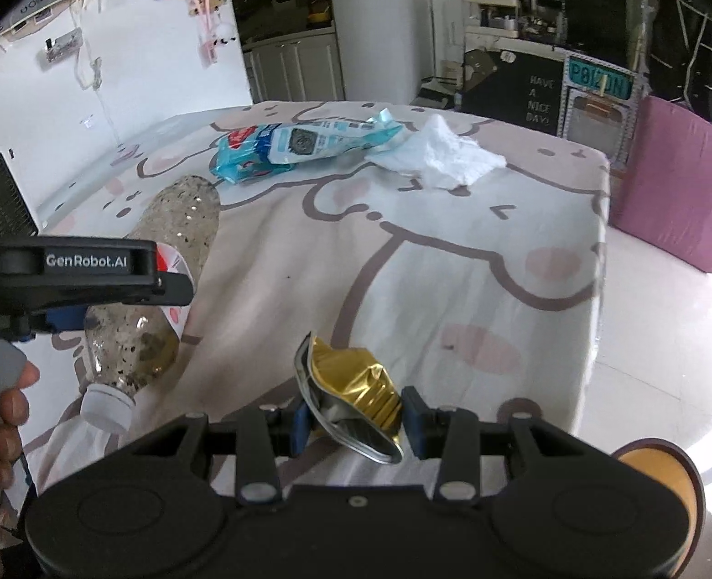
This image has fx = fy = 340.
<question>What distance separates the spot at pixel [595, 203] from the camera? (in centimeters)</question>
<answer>26.8 centimetres</answer>
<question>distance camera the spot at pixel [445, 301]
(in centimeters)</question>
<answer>21.8 centimetres</answer>
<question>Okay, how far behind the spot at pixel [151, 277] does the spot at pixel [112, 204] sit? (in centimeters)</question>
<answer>28.2 centimetres</answer>
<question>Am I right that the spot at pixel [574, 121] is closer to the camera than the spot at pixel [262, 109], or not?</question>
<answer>No</answer>
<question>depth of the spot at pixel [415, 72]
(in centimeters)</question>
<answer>191.5 centimetres</answer>
